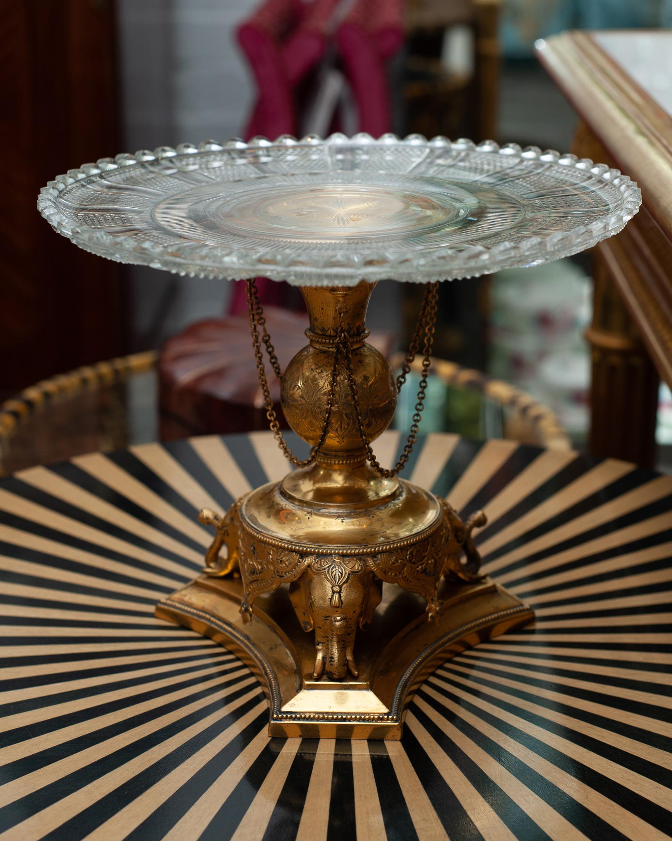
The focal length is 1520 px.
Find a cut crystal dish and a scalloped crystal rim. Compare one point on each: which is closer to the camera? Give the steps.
Cut crystal dish: pixel (340, 206), depth ≈ 69.1 cm
Scalloped crystal rim: pixel (344, 263), depth ≈ 57.1 cm
Comparison: 57.1 < 69.1
Answer: scalloped crystal rim
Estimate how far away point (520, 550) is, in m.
0.800
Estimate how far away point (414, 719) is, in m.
0.653
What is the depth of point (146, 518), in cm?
82.8
